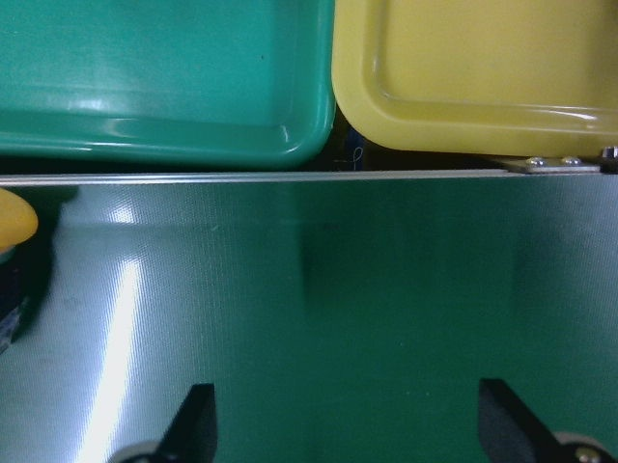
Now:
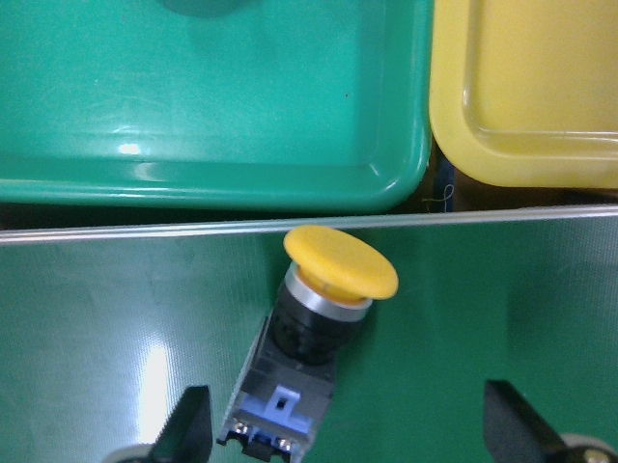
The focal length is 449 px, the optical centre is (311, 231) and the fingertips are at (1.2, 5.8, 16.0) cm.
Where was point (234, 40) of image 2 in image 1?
out of view
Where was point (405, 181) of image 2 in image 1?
[311, 142]
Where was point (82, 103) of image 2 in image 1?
[3, 54]
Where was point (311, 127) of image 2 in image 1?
[228, 87]
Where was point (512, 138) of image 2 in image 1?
[413, 105]
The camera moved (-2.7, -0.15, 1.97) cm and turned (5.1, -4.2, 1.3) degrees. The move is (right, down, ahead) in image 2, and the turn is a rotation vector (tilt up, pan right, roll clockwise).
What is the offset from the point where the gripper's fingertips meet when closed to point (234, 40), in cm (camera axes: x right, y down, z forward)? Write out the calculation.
In image 1: out of view, so can't triangulate
Estimated depth ≈ 22.0 cm
Right of the camera = (x − centre x) × depth ÷ focal length = (234 − 311) × 22.0 ÷ 449 = -3.8 cm
Down from the camera = (y − centre y) × depth ÷ focal length = (40 − 231) × 22.0 ÷ 449 = -9.4 cm
Offset = (right, down, depth) − fingertips = (-3.8, -9.4, 22.0) − (1.2, 5.8, 16.0) = (-5.0, -15.2, 6.0) cm
Would closing now pinch that exact spot? no
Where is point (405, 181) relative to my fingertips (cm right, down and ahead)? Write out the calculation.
In image 1: (311, 142)
Lens distortion: small
Corrected for the turn = (311, 142) rotated by (-5.1, 4.2, -1.3) degrees = (342, 182)
Disparity in x = 342 − 405 = -63 px
Pixels from centre = 342 − 311 = 31 px
Depth = (focal length × move right − pixels from centre × move ahead) ÷ disparity = (449 × (-2.7) − 31 × 1.97) ÷ (-63) = (-1212.3 − 61.07) ÷ (-63) = -1273.37 ÷ (-63) = 20.2 cm
Right of the camera = (x − centre x) × depth ÷ focal length = (405 − 311) × 20.2 ÷ 449 = 4.2 cm
Down from the camera = (y − centre y) × depth ÷ focal length = (181 − 231) × 20.2 ÷ 449 = -2.2 cm
Offset = (right, down, depth) − fingertips = (4.2, -2.2, 20.2) − (1.2, 5.8, 16.0) = (3.0, -8.0, 4.2) cm
Would closing now pinch that exact spot? no
